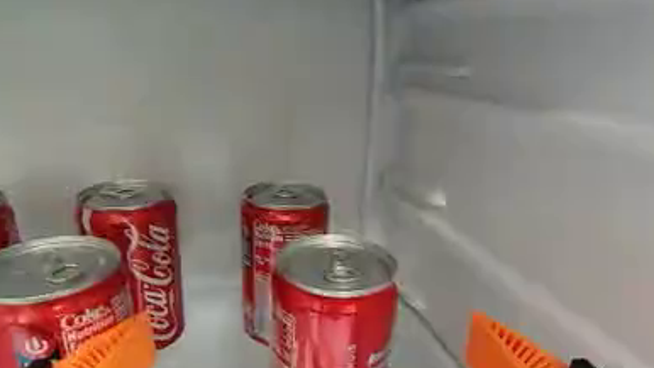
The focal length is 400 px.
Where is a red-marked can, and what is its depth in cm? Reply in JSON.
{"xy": [49, 294], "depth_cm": 14.3}
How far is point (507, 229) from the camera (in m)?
0.219
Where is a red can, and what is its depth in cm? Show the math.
Pixel: (336, 294)
Edge pixels: (274, 351), (387, 355)
Size in the image = sqrt((387 - 274)**2 + (355 - 351)**2) = 113 px
True size ~ 4.9 cm
Distance from the camera = focal length * true size / size in the image = 400 * 4.9 / 113 = 17.3 cm
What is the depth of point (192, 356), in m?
0.359
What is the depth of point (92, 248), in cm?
17.5
